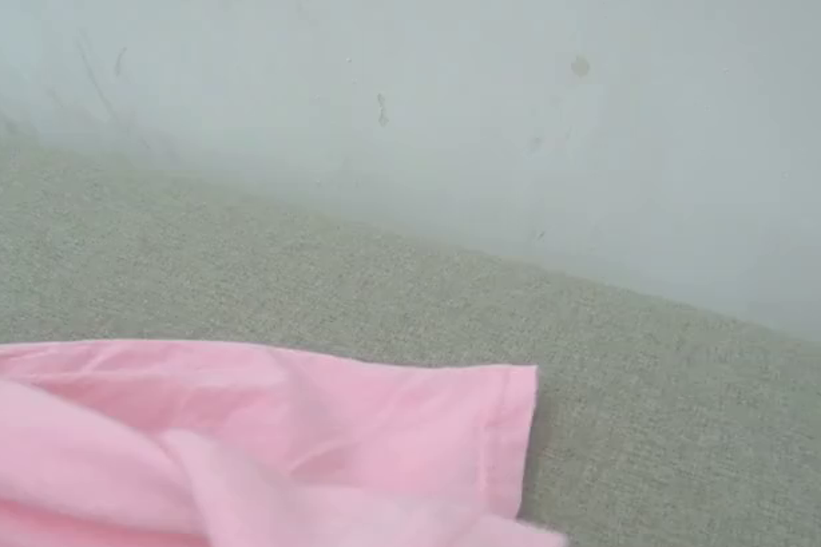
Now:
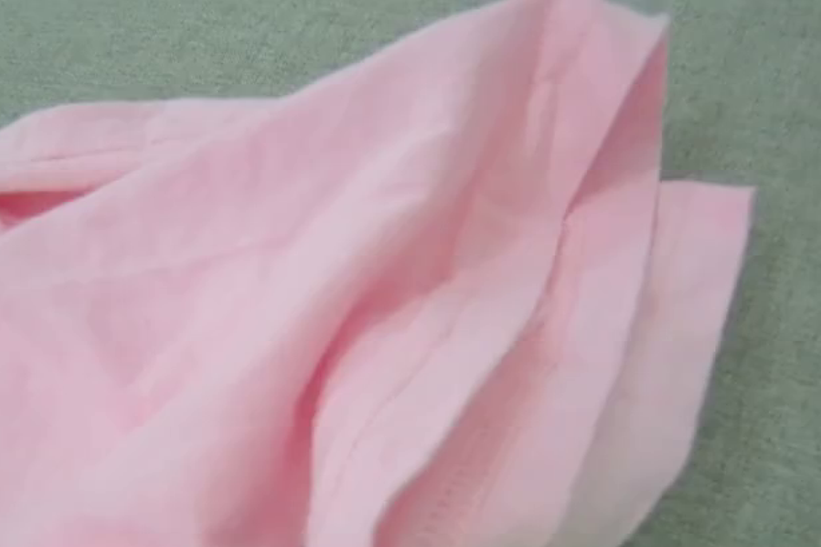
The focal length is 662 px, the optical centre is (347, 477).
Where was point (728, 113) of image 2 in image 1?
[541, 439]
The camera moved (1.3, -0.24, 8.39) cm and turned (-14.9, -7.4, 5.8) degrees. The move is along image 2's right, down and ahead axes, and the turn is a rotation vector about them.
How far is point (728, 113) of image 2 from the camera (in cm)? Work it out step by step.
In image 1: (541, 439)
Lens distortion: too large to triangulate
Depth: about 16.2 cm
